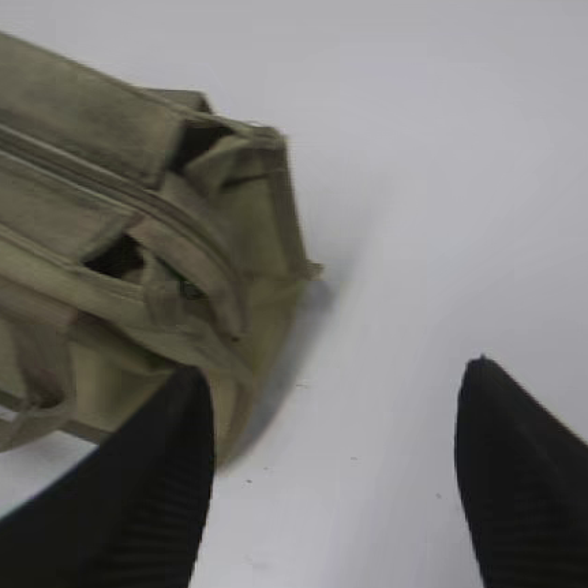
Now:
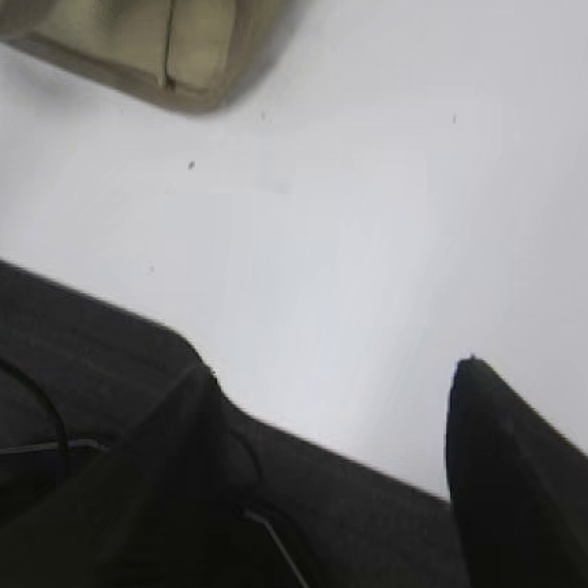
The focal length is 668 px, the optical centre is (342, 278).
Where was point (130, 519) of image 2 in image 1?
on the gripper
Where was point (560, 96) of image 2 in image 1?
hidden
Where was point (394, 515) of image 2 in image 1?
out of view
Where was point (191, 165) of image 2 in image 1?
hidden
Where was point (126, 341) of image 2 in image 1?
hidden
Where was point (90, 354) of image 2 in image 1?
hidden
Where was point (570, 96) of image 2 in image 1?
hidden
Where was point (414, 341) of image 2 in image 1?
out of view
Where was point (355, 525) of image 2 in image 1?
out of view
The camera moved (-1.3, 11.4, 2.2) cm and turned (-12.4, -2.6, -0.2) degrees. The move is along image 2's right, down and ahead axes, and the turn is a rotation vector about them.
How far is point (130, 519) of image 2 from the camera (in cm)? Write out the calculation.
Match in image 1: it moves with the camera, so can't triangulate
Estimated depth ≈ 7.4 cm
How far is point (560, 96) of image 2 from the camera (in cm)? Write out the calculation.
Match in image 1: hidden, so can't triangulate
Estimated depth ≈ 36.6 cm
